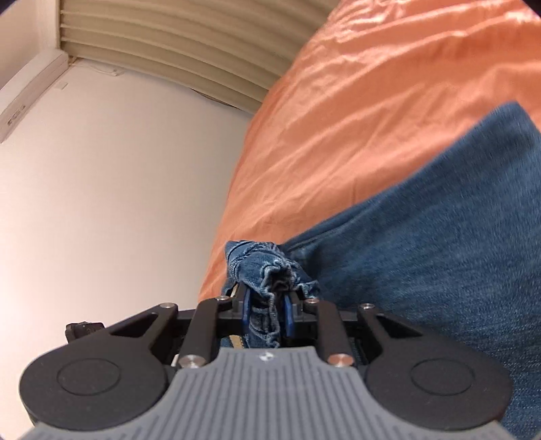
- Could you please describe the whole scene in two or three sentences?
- A dark gripper at the bottom of the view is holding a bunched piece of dark blue fabric. More blue fabric lies to the right on a wrinkled orange cover. The view is tilted, with a pale wall to the left and a beige, horizontally ridged surface near the top.
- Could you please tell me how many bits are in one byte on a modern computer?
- Eight bits
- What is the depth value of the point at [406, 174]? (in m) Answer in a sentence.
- That's 0.189 m.
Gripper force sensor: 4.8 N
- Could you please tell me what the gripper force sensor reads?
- 4.8 N
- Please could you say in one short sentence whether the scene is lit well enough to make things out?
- Yes, the scene is lit well enough to see clearly.
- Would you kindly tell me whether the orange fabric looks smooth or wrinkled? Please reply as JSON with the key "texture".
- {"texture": "wrinkled"}
